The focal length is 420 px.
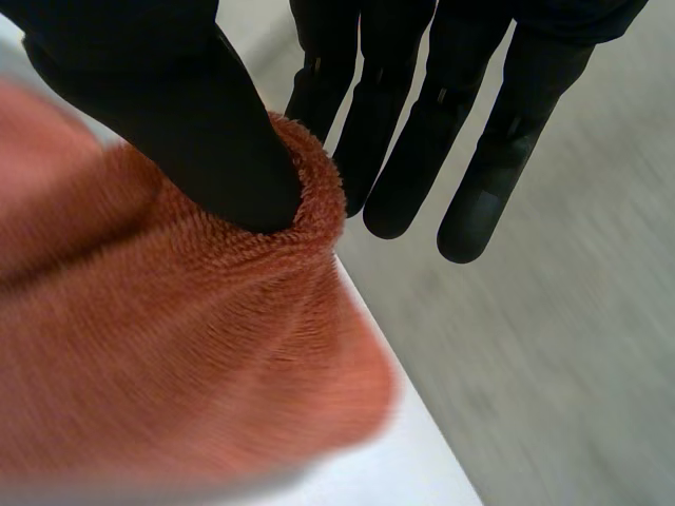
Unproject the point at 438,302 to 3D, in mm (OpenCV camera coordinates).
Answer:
(157, 79, 627)

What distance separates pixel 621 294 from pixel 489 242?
17.5cm

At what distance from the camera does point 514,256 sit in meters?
0.59

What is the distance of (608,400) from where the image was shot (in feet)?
1.68

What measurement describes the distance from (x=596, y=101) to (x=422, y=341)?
1.377 ft

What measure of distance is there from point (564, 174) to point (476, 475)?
1.424ft

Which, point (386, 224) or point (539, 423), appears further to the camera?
point (539, 423)

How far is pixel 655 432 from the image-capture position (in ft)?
1.59

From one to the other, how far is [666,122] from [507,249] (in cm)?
25.3

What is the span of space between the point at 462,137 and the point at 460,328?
0.30 metres

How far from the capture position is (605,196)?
1.806 ft

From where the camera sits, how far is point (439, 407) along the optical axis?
599 millimetres

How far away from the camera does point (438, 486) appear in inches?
18.23

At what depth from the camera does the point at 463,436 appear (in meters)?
0.58

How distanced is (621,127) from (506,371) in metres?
0.37

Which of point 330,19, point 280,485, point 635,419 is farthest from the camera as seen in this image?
point 635,419

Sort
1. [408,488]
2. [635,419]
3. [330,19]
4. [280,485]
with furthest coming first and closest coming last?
[635,419], [408,488], [280,485], [330,19]

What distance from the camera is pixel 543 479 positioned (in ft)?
1.73

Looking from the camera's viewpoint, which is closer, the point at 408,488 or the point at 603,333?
the point at 408,488

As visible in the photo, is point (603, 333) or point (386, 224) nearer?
point (386, 224)

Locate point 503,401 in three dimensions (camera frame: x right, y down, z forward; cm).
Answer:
(23.1, 20.7, 56.3)

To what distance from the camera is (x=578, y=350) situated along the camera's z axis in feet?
1.75

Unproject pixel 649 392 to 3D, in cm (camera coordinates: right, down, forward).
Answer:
(37.9, 17.2, 49.4)
